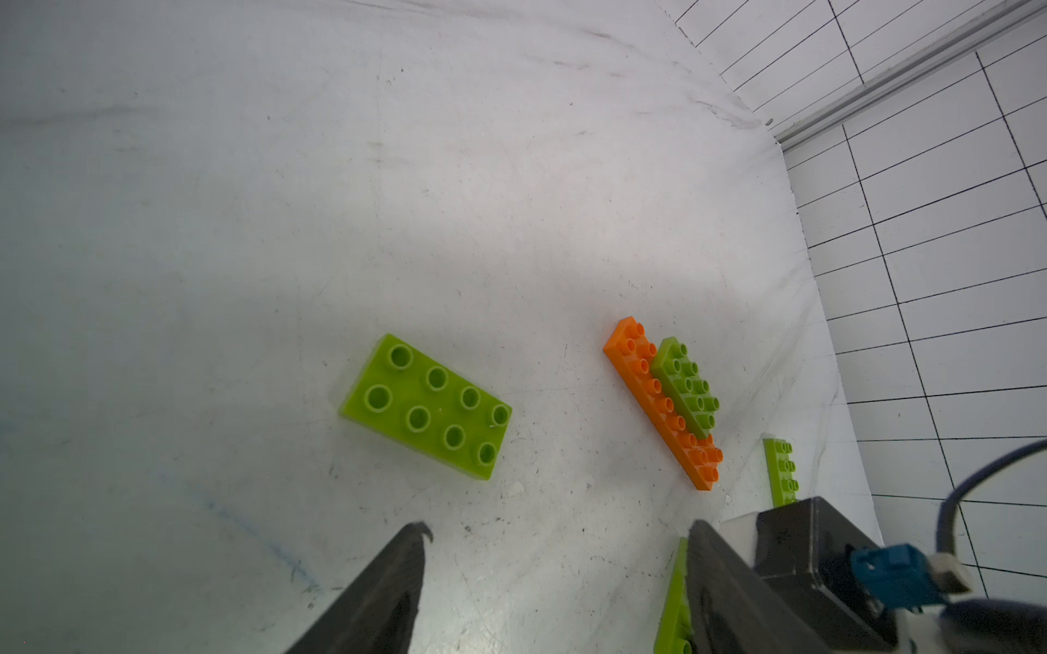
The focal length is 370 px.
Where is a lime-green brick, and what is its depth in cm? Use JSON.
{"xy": [686, 385], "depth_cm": 24.5}
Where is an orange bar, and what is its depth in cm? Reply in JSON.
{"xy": [663, 407], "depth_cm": 24.2}
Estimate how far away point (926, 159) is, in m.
0.585
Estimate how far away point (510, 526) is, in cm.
16.5
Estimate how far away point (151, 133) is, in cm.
11.6
